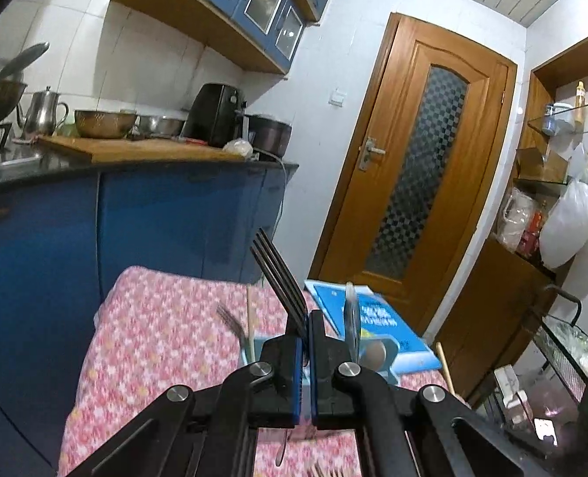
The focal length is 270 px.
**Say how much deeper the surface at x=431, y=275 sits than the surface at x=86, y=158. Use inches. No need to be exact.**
Roughly 44 inches.

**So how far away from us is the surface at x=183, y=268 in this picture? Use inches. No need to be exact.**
Estimated at 33 inches.

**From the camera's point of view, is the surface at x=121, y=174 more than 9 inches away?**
yes

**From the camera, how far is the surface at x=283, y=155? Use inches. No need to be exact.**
Estimated at 59 inches.

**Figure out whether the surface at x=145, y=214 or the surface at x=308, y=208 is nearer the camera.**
The surface at x=145, y=214 is nearer.

